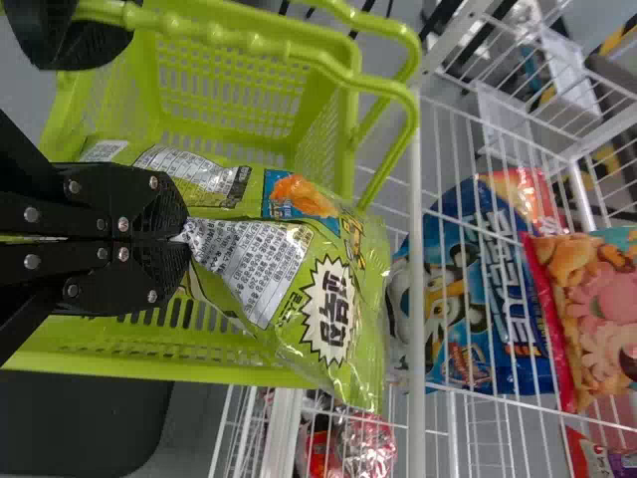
farther from viewpoint the spot at pixel (433, 334) vs the spot at pixel (613, 339) = spot at pixel (433, 334)
distance between the spot at pixel (433, 334) and the spot at pixel (476, 248) (inches) = 4.6
the spot at pixel (611, 248) distance from lens (inches) = 13.1
estimated depth of the spot at pixel (66, 223) (inches) = 4.1
the spot at pixel (476, 248) range from camera (inches) = 18.9
